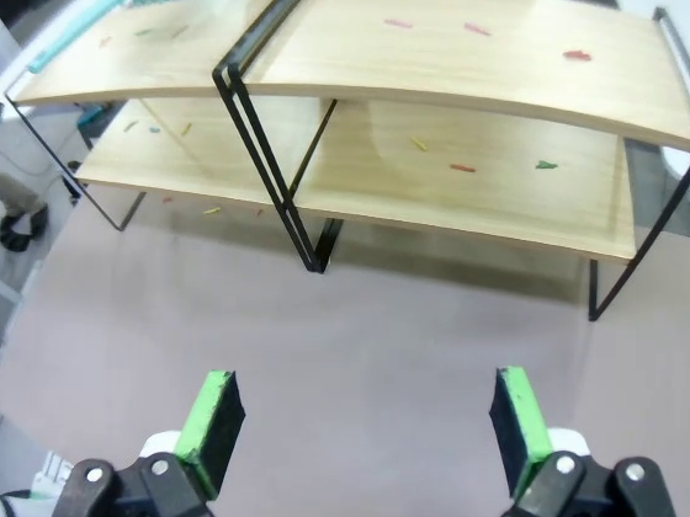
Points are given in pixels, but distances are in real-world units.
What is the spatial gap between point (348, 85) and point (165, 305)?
1.614 ft

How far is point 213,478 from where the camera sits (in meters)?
0.109

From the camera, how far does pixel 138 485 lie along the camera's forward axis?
0.297ft

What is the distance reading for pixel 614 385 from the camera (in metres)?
0.490

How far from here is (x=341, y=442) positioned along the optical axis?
1.727ft

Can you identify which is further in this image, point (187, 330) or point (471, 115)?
point (187, 330)

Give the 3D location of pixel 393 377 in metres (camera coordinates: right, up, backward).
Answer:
(0.062, -0.153, -0.558)

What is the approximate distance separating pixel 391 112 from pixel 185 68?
283 millimetres

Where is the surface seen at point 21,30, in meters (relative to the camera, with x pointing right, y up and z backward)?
(-3.437, 2.398, -3.355)

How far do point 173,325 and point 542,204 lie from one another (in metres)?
0.548

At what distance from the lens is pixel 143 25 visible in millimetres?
494

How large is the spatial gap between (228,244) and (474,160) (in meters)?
0.412

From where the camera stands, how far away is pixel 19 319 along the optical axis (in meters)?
0.721

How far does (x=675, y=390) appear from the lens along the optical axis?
0.463 m

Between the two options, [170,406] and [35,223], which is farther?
[35,223]

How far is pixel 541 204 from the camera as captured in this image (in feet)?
1.506

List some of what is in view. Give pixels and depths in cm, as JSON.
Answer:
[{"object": "shelves", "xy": [483, 72], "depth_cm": 32.3}]

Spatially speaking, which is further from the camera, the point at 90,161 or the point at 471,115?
the point at 90,161
